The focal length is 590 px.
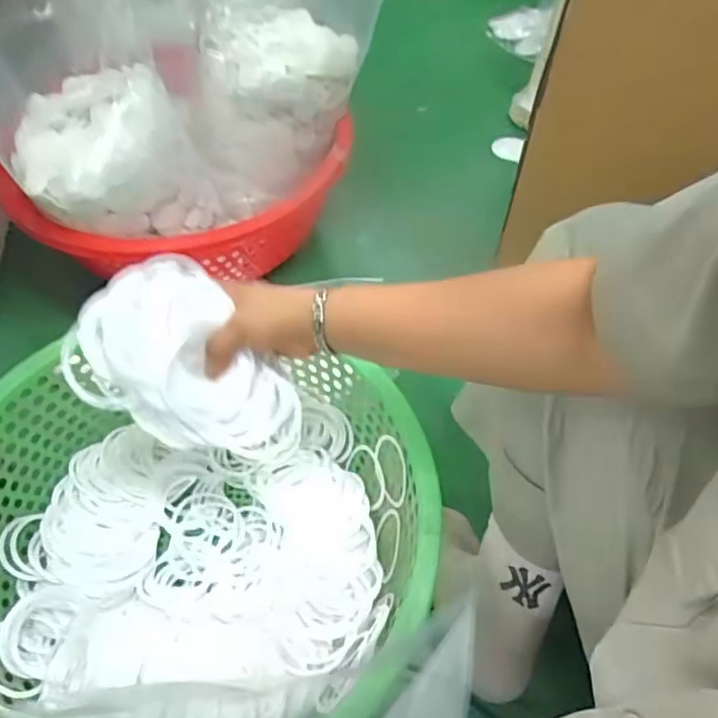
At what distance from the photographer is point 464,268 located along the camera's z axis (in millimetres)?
1182

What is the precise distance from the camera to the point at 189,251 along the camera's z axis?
2.259 ft

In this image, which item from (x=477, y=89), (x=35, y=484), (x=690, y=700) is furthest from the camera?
(x=477, y=89)

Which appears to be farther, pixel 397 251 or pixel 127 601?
pixel 397 251

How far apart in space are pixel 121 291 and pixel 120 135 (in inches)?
11.81

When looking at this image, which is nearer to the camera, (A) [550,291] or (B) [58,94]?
(A) [550,291]

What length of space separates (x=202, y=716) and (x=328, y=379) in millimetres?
316

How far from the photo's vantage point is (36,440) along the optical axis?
1.917 feet

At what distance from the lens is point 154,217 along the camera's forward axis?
684 mm

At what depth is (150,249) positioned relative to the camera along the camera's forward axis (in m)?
0.66

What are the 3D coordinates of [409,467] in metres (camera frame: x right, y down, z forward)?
(0.045, 0.097, 0.525)

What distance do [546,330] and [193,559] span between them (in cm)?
41.7

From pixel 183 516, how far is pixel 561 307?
44.1cm

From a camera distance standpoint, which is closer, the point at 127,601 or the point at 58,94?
the point at 127,601

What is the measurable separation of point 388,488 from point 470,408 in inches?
4.75

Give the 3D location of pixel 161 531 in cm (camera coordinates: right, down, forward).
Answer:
(-20.0, 17.5, 59.4)

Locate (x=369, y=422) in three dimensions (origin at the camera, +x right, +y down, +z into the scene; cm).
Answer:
(1.1, 6.4, 59.7)

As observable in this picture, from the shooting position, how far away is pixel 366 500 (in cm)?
60.1

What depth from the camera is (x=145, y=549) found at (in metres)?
0.58

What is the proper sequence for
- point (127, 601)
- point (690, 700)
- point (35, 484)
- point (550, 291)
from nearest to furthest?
1. point (690, 700)
2. point (550, 291)
3. point (127, 601)
4. point (35, 484)

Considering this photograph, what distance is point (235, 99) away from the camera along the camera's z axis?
2.344 feet

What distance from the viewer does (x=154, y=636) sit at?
0.51 m

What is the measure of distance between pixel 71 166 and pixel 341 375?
0.35m
